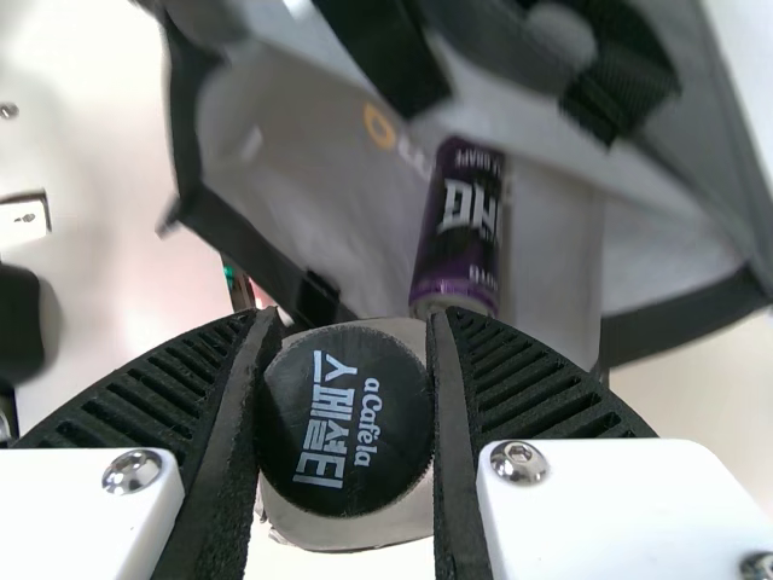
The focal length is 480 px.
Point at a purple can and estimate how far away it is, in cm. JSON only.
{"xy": [457, 256], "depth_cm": 29.3}
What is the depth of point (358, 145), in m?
0.34
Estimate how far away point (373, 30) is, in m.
0.15
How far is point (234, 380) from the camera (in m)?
0.09
